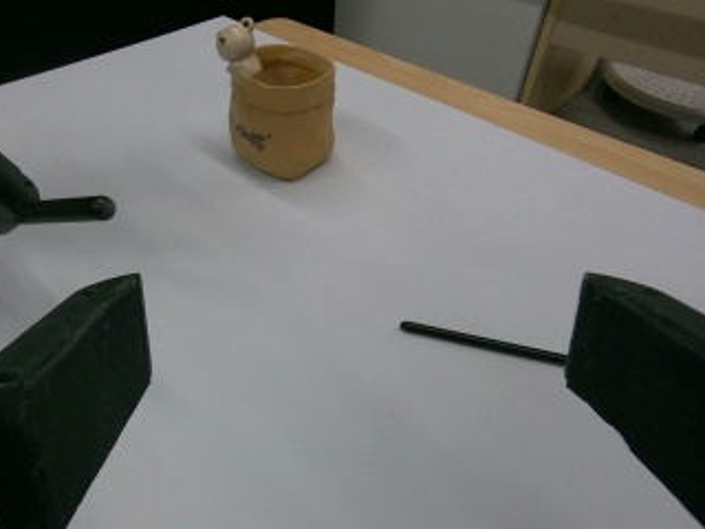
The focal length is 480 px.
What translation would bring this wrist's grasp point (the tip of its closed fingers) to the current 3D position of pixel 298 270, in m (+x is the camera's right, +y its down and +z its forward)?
(-0.035, -0.003, 0.193)

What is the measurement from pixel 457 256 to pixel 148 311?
19.8cm

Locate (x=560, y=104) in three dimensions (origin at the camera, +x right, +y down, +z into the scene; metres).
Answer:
(0.745, -0.576, 1.779)

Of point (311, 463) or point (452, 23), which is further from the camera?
point (452, 23)

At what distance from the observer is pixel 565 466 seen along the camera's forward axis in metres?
0.228

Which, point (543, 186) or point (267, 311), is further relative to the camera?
point (543, 186)

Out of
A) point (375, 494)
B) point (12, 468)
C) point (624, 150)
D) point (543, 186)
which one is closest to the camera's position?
point (12, 468)

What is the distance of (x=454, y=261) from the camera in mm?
320

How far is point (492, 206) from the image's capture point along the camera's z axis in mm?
363

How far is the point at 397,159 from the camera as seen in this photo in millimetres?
401

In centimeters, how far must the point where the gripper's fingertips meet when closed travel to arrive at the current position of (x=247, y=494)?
14.2

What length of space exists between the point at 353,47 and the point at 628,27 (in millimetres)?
1008

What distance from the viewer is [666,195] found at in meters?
0.418

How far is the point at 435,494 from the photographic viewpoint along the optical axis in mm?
214

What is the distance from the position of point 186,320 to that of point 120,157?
0.192 metres

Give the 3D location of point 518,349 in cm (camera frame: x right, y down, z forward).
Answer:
(9.0, 4.6, 26.9)

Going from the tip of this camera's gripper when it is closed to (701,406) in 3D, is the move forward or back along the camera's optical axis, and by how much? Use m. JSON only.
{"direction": "back", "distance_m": 0.039}

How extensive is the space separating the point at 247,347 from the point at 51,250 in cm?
16.0

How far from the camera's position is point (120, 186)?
35.7 cm

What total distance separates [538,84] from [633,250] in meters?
1.320

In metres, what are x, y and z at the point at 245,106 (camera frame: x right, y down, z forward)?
(-0.077, -0.114, 0.340)

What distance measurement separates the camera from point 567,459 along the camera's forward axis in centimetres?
23.1

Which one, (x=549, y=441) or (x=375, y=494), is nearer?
(x=375, y=494)

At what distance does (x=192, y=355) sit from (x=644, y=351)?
0.223m

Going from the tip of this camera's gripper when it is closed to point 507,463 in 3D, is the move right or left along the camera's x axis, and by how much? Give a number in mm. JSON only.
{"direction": "right", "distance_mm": 72}

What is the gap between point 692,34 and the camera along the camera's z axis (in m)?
1.194

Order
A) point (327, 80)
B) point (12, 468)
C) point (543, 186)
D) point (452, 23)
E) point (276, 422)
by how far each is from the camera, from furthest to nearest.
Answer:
point (452, 23) → point (543, 186) → point (327, 80) → point (276, 422) → point (12, 468)
